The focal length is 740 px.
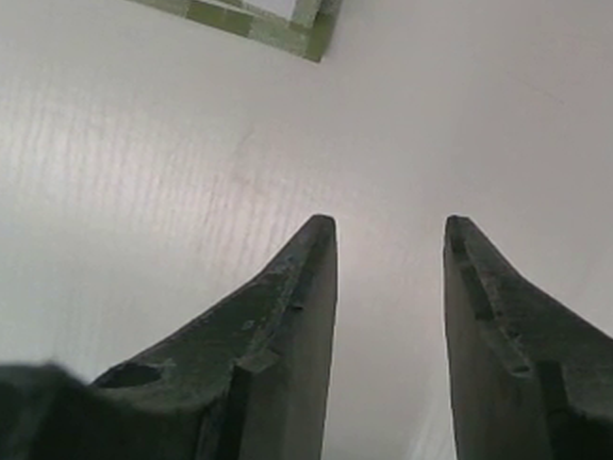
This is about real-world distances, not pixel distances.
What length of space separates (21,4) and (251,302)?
0.765 ft

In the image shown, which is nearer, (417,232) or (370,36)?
(370,36)

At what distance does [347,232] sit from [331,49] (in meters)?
0.070

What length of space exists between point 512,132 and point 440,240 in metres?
0.049

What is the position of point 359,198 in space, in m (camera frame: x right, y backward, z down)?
(0.020, -0.280, -0.012)

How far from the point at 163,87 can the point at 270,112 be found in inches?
1.69

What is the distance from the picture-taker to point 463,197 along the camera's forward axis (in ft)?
0.884

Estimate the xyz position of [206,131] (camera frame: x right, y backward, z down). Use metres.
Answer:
(-0.038, -0.286, -0.038)

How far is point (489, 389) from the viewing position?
0.083 m

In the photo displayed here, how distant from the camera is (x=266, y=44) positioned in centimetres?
26.8

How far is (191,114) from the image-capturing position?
286mm

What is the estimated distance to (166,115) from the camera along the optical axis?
288 millimetres

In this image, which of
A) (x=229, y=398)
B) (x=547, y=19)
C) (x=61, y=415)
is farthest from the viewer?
(x=547, y=19)

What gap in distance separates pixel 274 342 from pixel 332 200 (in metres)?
0.197

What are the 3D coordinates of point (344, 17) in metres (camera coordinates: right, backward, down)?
(0.013, -0.258, -0.076)

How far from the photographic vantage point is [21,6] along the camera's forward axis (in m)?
0.288

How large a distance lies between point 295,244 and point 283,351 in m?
0.043

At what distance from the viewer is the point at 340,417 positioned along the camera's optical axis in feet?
1.033

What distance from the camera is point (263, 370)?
79 mm

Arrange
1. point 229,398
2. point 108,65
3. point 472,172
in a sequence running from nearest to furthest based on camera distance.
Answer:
1. point 229,398
2. point 472,172
3. point 108,65

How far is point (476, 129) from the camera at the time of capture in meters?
0.259

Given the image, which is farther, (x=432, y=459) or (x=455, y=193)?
(x=432, y=459)

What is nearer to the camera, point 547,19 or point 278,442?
point 278,442
